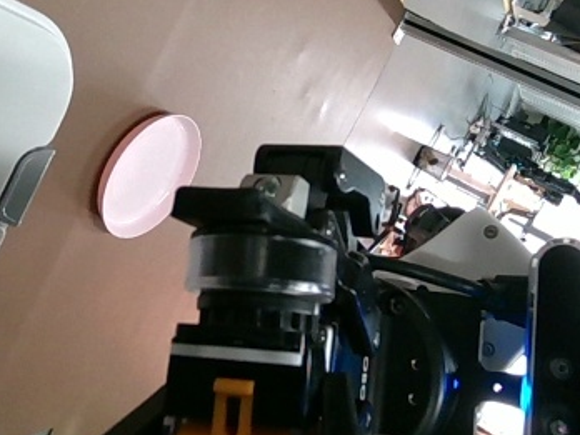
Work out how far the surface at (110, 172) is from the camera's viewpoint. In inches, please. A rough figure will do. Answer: about 32 in
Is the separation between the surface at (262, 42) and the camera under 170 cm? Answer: yes
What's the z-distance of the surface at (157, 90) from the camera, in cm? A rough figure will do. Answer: about 83 cm
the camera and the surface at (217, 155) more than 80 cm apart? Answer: yes
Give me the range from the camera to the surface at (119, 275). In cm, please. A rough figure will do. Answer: about 98 cm
